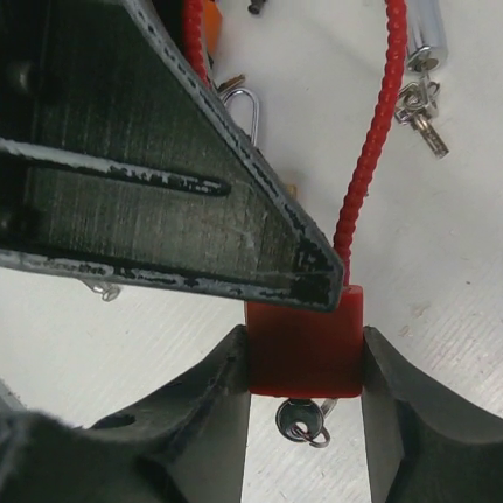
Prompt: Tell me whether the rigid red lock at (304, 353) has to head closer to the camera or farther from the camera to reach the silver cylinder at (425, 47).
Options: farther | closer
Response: farther

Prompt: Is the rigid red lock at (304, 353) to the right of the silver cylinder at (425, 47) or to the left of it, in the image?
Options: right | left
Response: left

